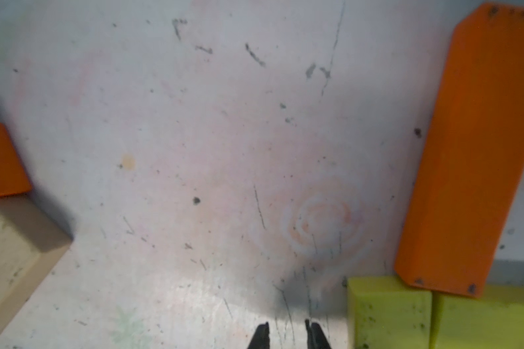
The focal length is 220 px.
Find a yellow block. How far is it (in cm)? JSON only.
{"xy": [389, 330], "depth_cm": 9.1}
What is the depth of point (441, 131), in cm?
8.0
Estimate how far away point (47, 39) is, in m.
0.092
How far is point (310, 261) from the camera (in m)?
0.102
